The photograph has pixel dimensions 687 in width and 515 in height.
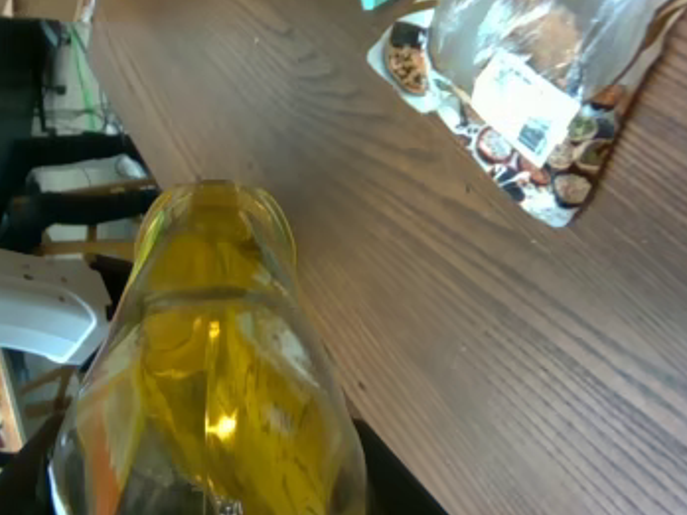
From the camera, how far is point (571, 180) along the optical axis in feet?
1.061

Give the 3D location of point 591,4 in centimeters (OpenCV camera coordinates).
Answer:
(10.5, -11.0, 29.1)

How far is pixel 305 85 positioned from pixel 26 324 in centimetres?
27.6

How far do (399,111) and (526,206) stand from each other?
12.1 centimetres

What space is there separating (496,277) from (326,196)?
6.27 inches

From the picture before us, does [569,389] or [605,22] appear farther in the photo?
[569,389]

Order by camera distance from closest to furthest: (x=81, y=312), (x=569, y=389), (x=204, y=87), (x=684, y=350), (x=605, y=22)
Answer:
(x=605, y=22) → (x=684, y=350) → (x=569, y=389) → (x=81, y=312) → (x=204, y=87)

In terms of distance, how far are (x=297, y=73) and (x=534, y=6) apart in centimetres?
23.7

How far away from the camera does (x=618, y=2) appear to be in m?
0.282

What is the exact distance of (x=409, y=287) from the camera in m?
0.436

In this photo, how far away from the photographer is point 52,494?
0.220ft

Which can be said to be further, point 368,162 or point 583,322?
point 368,162

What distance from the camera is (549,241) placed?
35.5cm

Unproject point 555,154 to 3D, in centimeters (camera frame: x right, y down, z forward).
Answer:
(9.7, -4.8, 31.7)

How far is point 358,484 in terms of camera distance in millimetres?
78

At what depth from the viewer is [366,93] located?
1.477 ft

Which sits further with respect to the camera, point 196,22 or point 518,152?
point 196,22

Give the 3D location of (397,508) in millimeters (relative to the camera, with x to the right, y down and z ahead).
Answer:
(5, 27, 73)

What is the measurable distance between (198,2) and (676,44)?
468mm

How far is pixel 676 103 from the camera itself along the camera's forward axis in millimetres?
301

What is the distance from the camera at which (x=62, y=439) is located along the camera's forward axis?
7.5cm

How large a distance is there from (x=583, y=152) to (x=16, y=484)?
0.297 meters

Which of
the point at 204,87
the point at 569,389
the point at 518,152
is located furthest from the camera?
the point at 204,87
